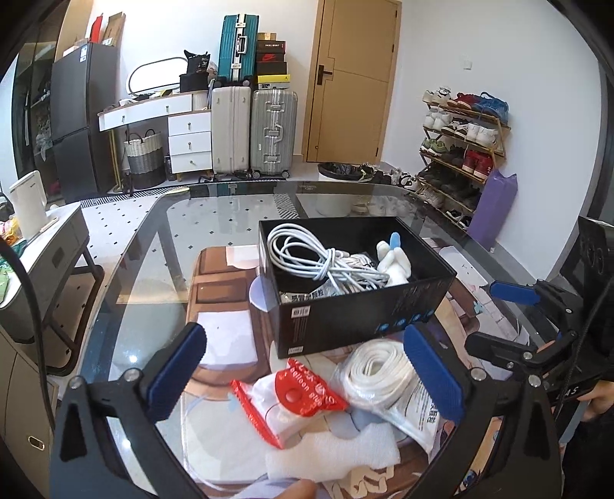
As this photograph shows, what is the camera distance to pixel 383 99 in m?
2.060

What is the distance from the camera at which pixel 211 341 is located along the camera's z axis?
0.199 meters

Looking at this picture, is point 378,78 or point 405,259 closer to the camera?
point 405,259

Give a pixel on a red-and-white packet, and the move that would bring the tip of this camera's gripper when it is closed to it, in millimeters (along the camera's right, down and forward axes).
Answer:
[292, 399], offset (-10, 68, 15)

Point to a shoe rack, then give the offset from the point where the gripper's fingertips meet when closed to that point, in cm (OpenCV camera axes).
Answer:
(461,153), offset (110.2, -75.6, 116.5)

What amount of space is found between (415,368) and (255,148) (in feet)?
6.127

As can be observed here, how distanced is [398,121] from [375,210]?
223.4 centimetres

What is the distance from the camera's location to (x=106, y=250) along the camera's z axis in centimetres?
93.3

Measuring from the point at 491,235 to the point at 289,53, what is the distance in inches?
88.47

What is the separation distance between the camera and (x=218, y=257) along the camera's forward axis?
30.0 centimetres

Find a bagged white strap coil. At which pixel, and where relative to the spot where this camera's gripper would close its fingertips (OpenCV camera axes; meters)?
(380, 365), offset (0.060, 0.054, 0.038)

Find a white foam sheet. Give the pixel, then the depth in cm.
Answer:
(334, 457), 11.1 cm

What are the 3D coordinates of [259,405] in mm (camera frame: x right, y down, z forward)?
(-33, 105, 139)

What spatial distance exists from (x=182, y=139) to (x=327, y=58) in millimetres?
1549

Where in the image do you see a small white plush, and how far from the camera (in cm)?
(392, 261), 24.5 cm

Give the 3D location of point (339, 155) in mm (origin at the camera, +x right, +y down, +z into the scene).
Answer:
(360, -1084, 2392)

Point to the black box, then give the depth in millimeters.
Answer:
(357, 307), 177 millimeters

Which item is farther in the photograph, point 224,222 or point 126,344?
point 224,222

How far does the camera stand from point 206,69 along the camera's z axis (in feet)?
4.097

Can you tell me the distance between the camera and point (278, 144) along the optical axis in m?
1.673

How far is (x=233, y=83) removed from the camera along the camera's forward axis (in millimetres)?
1353

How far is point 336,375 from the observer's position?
0.549 feet

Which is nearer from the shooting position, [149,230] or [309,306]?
[309,306]
